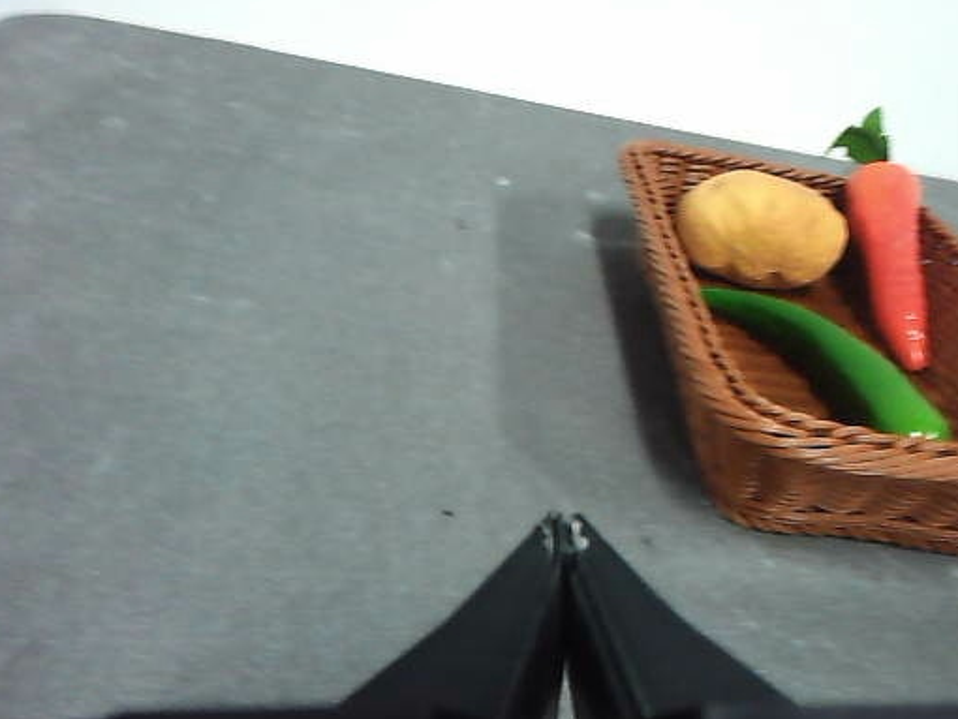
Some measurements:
### The green pepper at (857, 380) should sit in the middle of the final image. Trimming is not allowed, only adding canvas: which side, right or left? Return JSON.
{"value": "right"}

### Suppose the green pepper at (857, 380) gets flicked horizontally so it crosses the whole picture before leaving. Does it go left or right? Return JSON.
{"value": "left"}

